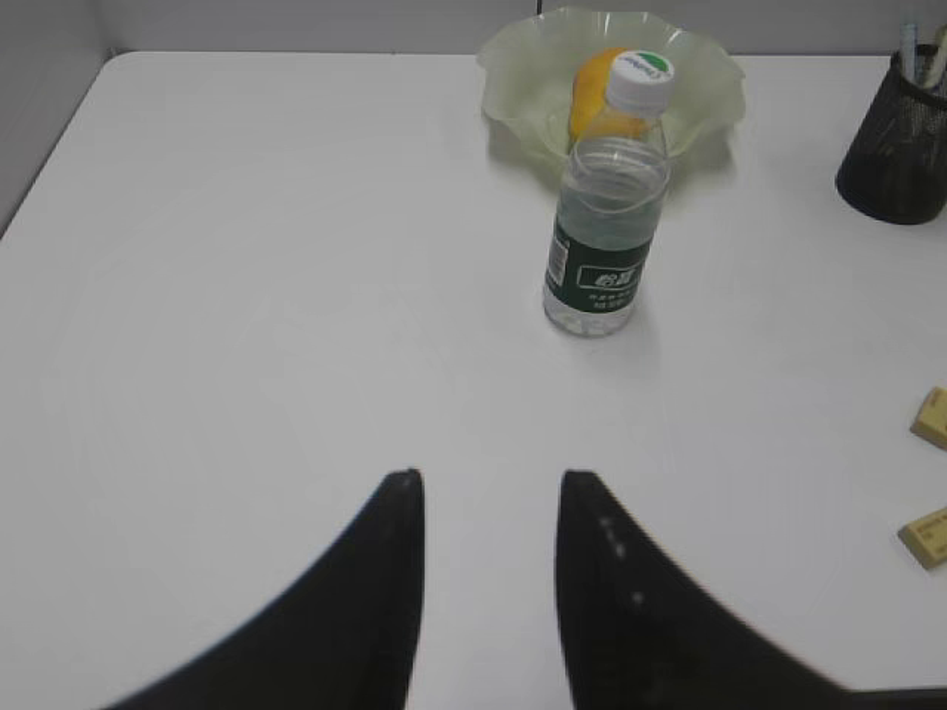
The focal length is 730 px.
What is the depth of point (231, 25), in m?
0.662
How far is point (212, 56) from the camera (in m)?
0.671
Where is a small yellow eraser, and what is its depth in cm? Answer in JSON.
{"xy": [928, 425], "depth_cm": 40.5}
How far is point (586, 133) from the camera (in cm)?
38.5
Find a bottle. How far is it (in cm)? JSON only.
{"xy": [616, 176], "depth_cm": 37.2}
